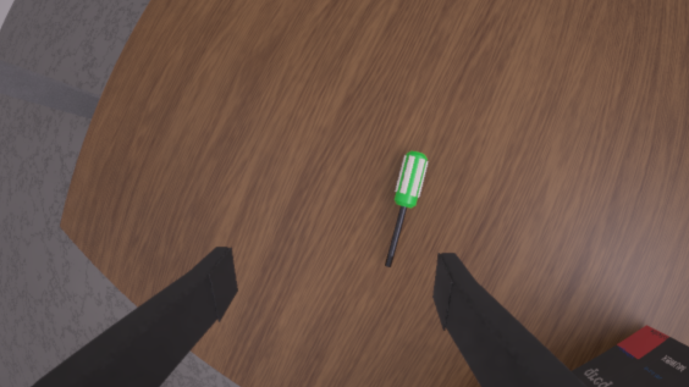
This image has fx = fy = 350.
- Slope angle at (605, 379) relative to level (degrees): 90°
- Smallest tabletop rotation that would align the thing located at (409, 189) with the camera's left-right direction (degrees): 75°
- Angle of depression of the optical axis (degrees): 77°
